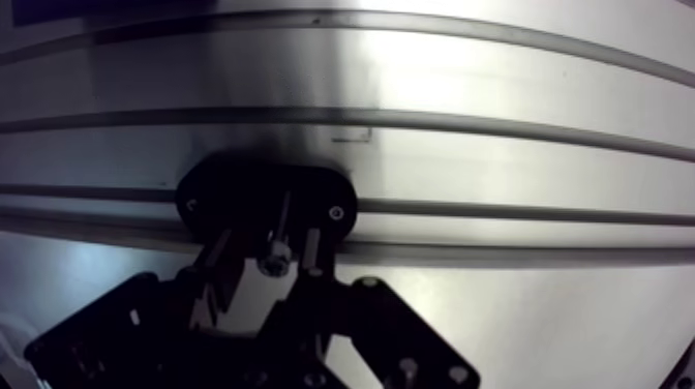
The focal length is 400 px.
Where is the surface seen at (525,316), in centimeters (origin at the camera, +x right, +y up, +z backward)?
(12.3, -7.4, -24.0)

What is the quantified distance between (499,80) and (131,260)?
0.25 metres

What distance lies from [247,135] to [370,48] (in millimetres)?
79

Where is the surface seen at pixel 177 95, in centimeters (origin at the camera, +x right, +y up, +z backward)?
(-9.0, 5.9, -19.6)

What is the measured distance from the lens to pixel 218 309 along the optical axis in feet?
0.47

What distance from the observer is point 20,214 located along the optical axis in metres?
0.24

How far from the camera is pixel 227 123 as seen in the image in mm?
202

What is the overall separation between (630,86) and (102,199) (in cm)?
33.5

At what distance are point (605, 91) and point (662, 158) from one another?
70mm

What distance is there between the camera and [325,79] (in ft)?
0.62

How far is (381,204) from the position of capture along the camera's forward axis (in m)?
0.22

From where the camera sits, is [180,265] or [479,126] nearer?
[479,126]

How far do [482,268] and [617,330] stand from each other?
149 mm

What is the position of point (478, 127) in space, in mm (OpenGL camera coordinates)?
(71, 41, -199)

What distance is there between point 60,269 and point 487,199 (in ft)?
1.00

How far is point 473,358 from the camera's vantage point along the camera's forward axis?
0.848ft

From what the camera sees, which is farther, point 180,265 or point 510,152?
point 180,265

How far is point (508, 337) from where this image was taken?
0.816ft

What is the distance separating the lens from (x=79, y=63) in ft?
0.61

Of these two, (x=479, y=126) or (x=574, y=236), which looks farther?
(x=574, y=236)

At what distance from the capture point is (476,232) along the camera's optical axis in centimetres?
22.6
